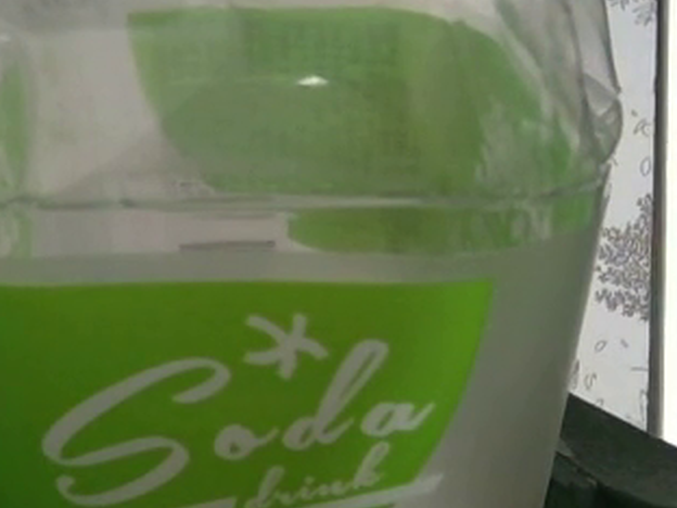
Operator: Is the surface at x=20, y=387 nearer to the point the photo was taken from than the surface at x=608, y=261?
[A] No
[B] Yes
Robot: B
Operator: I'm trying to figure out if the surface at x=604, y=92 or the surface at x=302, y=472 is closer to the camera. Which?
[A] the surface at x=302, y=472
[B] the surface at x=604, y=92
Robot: A
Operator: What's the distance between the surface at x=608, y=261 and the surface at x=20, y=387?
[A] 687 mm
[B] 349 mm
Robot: B
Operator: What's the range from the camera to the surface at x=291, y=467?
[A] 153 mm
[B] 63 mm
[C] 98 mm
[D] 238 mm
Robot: B
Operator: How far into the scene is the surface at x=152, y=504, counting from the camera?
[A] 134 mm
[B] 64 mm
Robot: B
